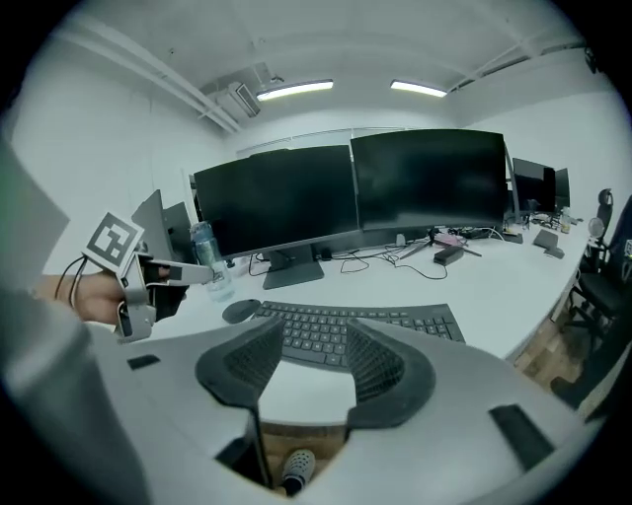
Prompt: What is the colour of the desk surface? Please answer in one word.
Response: White

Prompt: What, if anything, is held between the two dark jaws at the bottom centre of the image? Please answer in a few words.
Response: Nothing

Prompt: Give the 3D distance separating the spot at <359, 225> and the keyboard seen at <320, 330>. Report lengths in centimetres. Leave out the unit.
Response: 39.8

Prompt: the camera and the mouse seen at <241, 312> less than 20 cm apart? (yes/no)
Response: no

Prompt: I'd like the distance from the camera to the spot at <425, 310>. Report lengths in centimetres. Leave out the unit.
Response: 23.5

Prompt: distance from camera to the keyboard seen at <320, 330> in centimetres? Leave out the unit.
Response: 25.3

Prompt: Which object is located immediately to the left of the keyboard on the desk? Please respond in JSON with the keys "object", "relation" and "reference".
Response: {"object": "computer mouse", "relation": "next to", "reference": "keyboard"}

